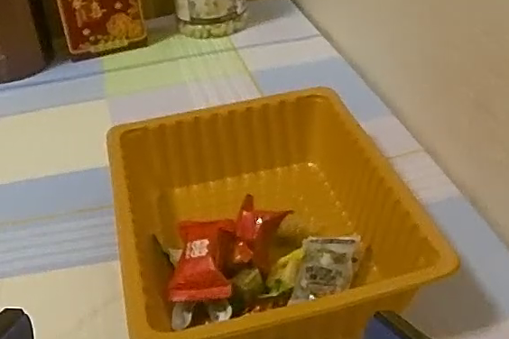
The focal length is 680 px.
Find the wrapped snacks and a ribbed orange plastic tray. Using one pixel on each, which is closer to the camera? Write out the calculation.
Wrapped snacks: at (255, 267), depth ≈ 49.8 cm
Ribbed orange plastic tray: at (418, 249), depth ≈ 45.0 cm
Depths: 45.0 < 49.8
Closer to the camera: ribbed orange plastic tray
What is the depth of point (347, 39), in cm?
80.7
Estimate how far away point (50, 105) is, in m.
0.812
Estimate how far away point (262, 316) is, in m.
0.400
